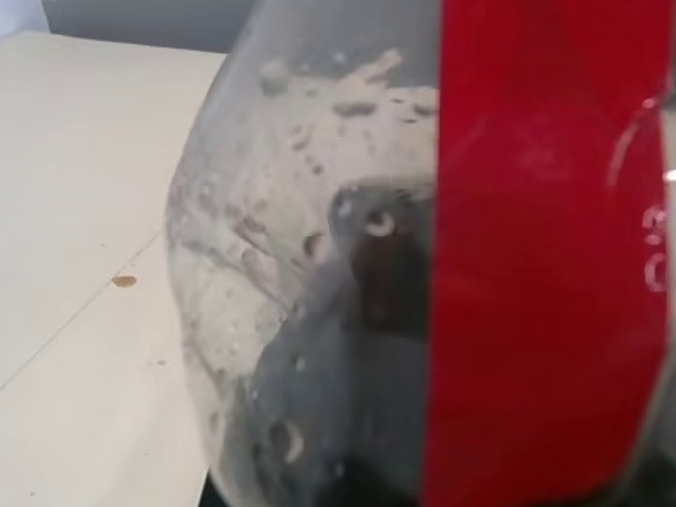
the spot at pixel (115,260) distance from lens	409mm.
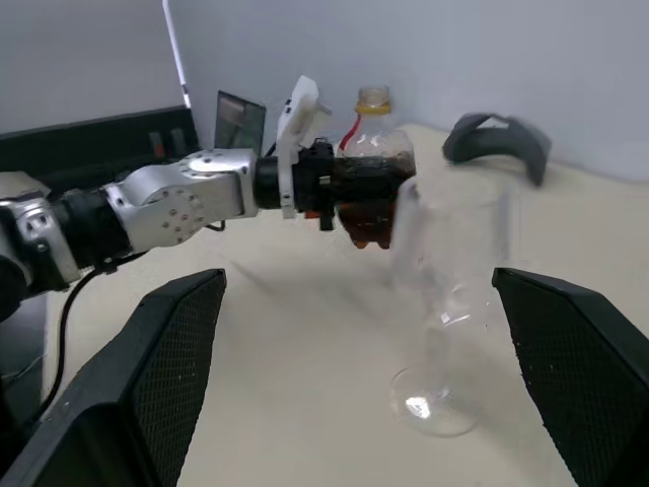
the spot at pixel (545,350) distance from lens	82mm.
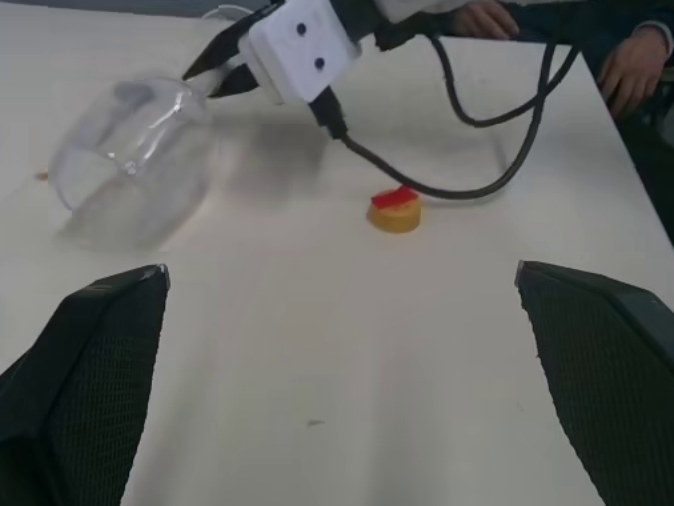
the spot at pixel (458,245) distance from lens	318mm.
